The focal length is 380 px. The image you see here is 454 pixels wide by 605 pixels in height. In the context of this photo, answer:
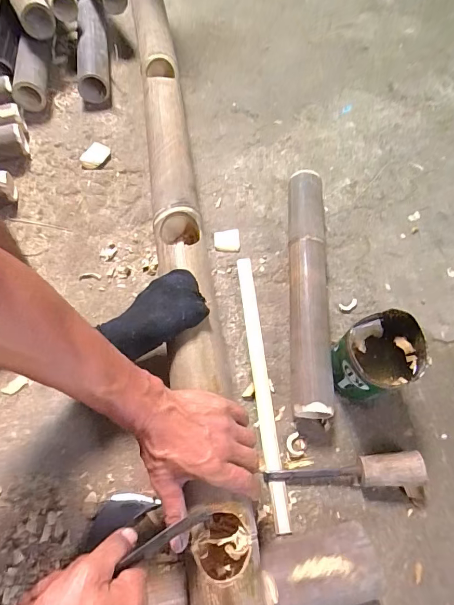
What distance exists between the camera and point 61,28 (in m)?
0.86

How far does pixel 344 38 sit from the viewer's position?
0.94m

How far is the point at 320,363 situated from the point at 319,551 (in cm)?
22.2

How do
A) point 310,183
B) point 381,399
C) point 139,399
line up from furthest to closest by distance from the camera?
point 310,183 → point 381,399 → point 139,399

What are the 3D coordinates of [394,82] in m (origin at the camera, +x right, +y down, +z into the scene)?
(0.384, -0.507, 0.873)

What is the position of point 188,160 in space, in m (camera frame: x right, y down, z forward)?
(-0.067, -0.248, 0.662)

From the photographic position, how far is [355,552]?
0.42m

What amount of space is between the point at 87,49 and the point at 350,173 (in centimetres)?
65.9

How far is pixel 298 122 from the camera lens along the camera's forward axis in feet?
2.68

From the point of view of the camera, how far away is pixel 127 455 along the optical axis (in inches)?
20.35

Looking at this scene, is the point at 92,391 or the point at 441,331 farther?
the point at 441,331

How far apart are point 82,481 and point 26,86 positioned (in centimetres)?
75.9

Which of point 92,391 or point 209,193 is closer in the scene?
point 92,391

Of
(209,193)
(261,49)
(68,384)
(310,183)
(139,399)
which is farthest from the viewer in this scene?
(261,49)

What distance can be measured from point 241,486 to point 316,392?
182 millimetres

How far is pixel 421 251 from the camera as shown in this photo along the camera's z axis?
662mm

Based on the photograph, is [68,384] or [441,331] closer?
[68,384]

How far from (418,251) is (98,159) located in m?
0.63

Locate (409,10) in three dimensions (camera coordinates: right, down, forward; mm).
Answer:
(493, -789, 1025)

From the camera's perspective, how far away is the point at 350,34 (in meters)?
0.95

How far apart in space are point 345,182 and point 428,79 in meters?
0.39

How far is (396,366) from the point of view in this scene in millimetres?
505

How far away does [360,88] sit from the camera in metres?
0.86
